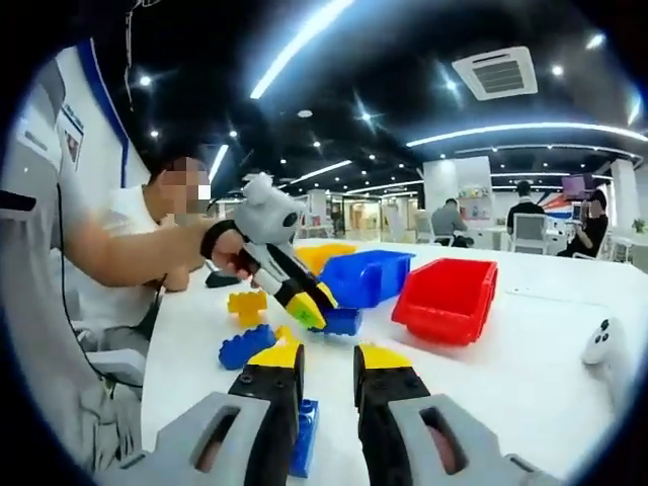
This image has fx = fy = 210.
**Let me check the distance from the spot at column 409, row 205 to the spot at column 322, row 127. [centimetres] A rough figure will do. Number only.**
301

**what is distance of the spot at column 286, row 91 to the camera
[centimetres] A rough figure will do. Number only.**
239

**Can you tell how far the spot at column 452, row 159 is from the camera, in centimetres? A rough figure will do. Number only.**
438

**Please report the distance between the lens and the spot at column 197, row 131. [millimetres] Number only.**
2891

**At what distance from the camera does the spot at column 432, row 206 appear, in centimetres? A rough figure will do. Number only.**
492

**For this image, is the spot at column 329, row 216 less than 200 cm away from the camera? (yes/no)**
no

